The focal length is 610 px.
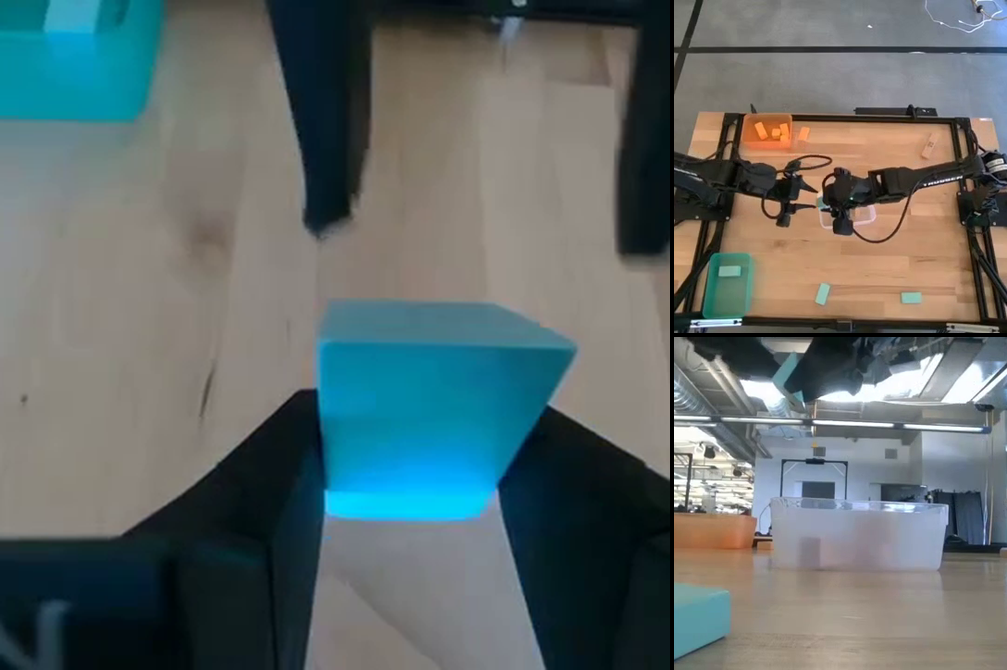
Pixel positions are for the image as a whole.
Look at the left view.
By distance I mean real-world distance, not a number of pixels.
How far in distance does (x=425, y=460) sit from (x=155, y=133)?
344mm

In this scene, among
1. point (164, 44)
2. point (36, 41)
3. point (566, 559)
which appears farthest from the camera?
point (164, 44)

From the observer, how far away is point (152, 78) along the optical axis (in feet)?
1.266

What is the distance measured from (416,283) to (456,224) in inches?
1.93

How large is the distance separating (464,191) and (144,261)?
193mm

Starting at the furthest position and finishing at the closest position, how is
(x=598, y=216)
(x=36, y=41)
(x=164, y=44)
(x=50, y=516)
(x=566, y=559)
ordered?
1. (x=164, y=44)
2. (x=598, y=216)
3. (x=36, y=41)
4. (x=50, y=516)
5. (x=566, y=559)

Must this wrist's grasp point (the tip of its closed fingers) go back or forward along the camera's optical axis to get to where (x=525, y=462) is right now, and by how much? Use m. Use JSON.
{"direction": "back", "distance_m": 0.019}

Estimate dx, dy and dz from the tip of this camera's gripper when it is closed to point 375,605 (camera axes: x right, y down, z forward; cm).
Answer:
(0.4, 9.8, 14.5)

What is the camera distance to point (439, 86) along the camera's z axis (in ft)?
1.314

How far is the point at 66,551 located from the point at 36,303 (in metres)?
0.320

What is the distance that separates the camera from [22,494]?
0.276 meters

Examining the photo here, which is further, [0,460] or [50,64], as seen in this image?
[50,64]

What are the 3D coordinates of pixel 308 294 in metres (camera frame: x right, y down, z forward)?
(-0.014, -0.022, 0.327)

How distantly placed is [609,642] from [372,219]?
0.987ft

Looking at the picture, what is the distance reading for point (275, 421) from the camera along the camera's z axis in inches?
3.77

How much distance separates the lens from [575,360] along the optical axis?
1.036 ft

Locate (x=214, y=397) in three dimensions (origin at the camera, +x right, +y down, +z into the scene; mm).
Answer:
(-60, 31, 300)

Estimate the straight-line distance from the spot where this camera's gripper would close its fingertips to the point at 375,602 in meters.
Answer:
0.175

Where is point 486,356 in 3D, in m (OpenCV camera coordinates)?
(0.019, 0.003, 0.074)

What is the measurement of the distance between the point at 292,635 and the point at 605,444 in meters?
0.051

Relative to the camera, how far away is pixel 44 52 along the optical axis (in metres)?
0.321

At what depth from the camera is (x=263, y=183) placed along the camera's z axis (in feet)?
1.180

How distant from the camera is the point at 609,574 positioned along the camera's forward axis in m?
0.068

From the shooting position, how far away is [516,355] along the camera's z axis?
74 millimetres

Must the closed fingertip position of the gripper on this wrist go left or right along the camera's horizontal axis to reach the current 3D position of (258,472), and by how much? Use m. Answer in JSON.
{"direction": "left", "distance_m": 0.023}

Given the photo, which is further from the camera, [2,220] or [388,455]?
[2,220]
